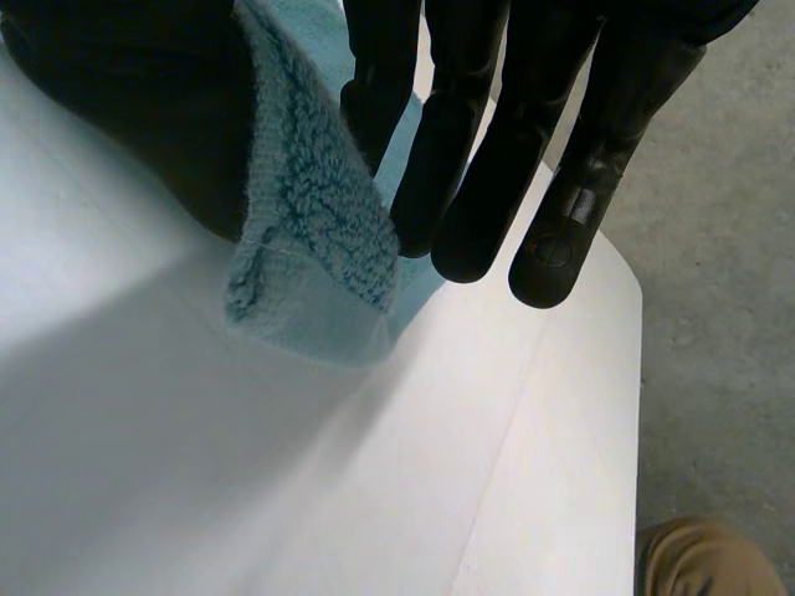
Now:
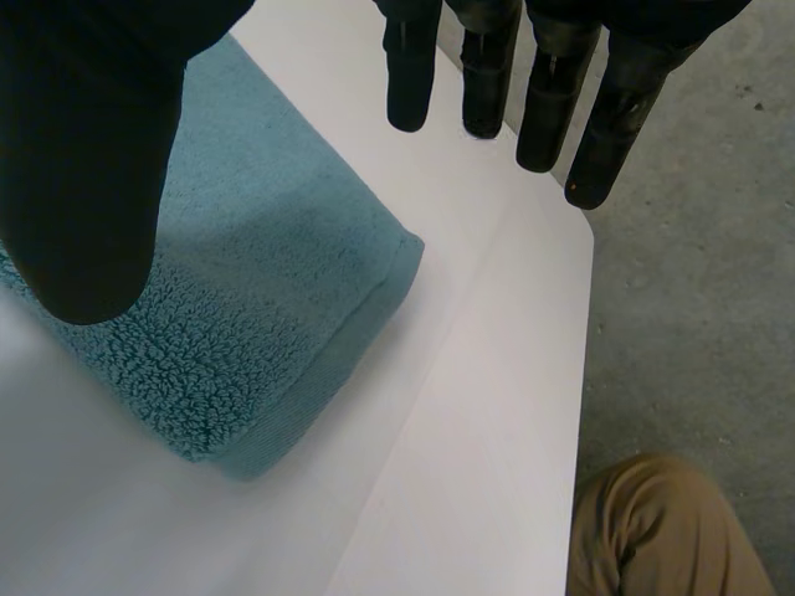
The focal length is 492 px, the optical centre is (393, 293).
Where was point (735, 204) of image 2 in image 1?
[789, 270]
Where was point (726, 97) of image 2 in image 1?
[782, 167]
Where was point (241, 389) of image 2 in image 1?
moved
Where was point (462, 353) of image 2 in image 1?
[535, 421]
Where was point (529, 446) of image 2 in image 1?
[596, 516]
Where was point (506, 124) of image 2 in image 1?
hidden
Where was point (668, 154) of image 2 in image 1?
[721, 218]
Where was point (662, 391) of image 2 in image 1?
[704, 451]
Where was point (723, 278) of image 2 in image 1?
[773, 342]
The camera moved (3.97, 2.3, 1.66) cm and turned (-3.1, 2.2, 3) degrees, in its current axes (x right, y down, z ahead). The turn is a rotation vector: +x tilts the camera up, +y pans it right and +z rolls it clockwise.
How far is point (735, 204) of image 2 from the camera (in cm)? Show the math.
Same point in image 1: (789, 270)
Lens distortion: small
Corrected for the turn = (789, 270) rotated by (3.1, -2.2, -3) degrees = (758, 225)
Parallax in x = 758 - 735 = 23 px
Pixels from centre = 758 - 393 = 365 px
Depth = (focal length * move right - pixels from centre * move ahead) / parallax = (492 * 3.97 - 365 * 1.66) / 23 = (1953.24 - 605.9) / 23 = 1347.34 / 23 = 58.6 cm
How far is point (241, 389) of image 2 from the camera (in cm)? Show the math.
Same point in image 1: it moved, so can't triangulate
Depth ≈ 17.3 cm
